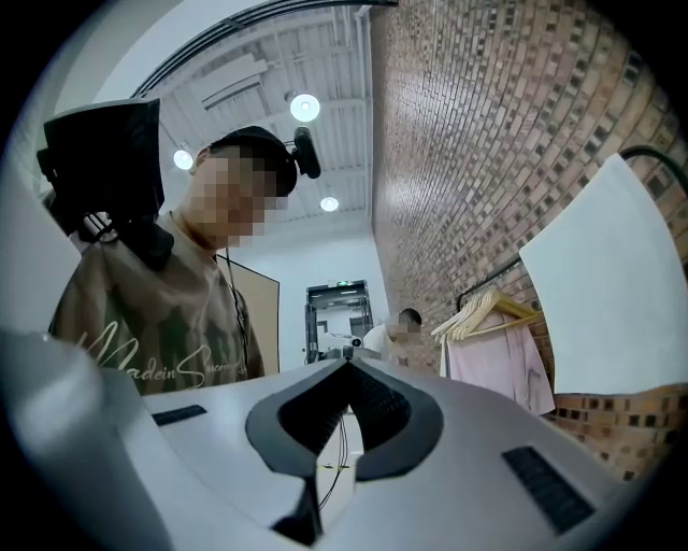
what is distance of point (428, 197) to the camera Around 149 centimetres
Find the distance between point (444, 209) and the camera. Around 125 centimetres
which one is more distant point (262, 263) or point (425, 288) Point (262, 263)
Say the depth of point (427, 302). Around 192 centimetres
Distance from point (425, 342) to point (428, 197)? Around 188 centimetres
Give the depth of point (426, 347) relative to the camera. Around 204 centimetres
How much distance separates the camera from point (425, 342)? Around 208 centimetres
